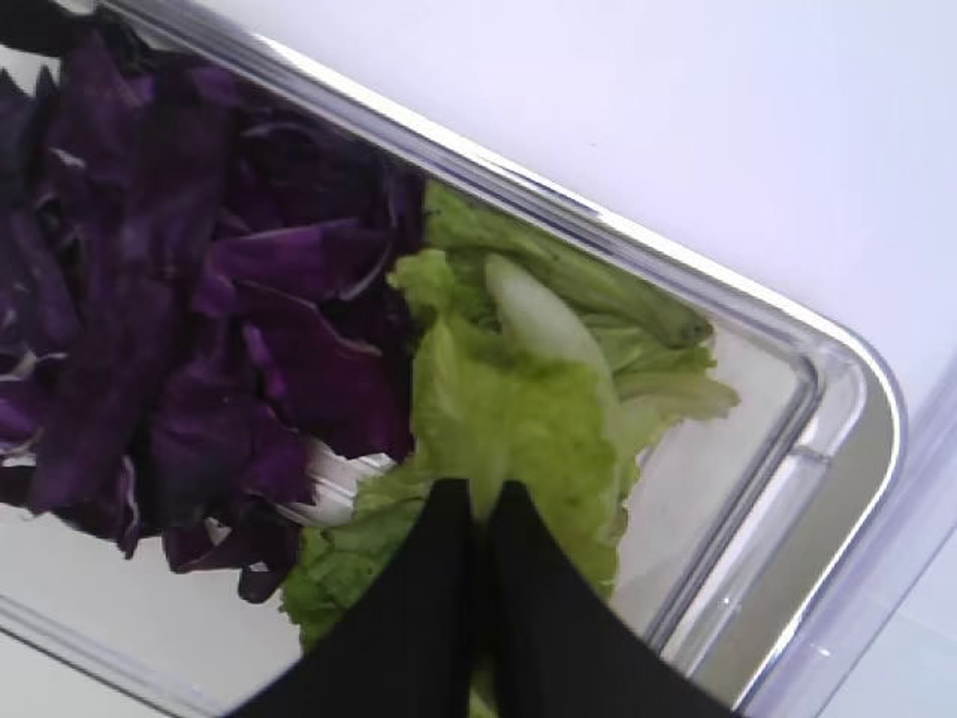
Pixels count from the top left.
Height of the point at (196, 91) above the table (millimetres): 34
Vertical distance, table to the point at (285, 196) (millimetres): 27
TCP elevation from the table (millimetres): 77
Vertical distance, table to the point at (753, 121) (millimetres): 0
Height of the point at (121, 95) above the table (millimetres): 34
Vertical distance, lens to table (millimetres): 186
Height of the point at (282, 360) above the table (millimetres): 24
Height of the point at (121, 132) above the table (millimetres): 35
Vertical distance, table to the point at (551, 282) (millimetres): 23
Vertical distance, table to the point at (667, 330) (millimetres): 25
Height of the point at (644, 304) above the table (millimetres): 25
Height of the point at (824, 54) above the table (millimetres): 0
